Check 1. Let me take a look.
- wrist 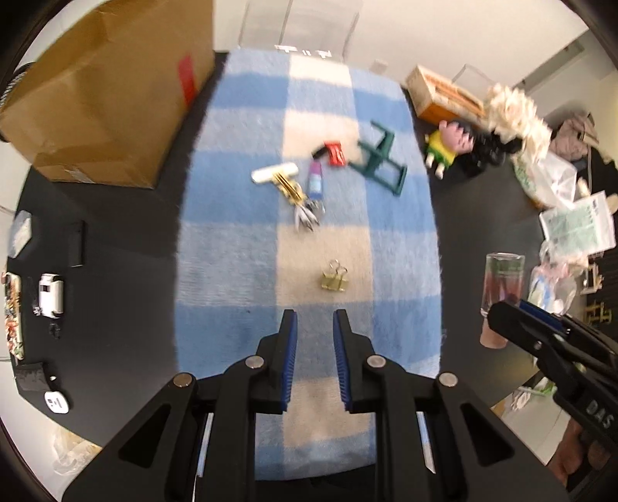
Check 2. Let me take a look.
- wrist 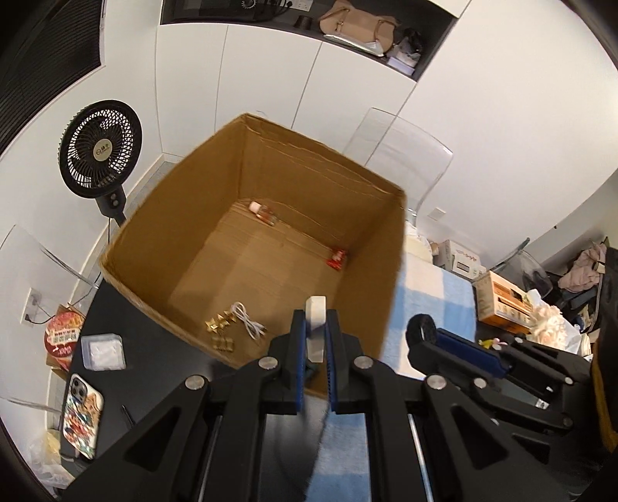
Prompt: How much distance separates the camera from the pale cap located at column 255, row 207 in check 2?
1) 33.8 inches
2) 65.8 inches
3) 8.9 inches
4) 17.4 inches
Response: 4

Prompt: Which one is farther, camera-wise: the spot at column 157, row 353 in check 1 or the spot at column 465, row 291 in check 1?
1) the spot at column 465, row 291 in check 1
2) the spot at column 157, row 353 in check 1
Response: 1

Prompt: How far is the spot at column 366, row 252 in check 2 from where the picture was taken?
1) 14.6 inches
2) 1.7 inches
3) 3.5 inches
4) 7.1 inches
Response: 1

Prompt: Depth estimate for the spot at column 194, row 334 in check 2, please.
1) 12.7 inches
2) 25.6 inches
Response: 1

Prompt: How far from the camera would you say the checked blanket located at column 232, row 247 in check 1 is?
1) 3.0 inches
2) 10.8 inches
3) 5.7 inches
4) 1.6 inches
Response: 2

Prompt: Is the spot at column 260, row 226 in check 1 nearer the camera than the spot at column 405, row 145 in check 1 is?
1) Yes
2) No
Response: 1

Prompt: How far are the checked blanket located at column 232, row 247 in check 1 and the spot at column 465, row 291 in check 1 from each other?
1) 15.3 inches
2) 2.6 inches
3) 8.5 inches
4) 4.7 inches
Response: 1

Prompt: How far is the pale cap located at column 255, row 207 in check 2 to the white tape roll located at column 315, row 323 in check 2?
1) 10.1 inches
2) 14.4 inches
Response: 2

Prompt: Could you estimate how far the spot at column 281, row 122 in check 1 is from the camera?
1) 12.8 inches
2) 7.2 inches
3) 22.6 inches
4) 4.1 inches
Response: 1

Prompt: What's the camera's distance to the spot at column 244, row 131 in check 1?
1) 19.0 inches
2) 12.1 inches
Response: 2

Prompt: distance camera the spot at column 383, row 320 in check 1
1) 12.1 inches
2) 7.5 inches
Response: 1

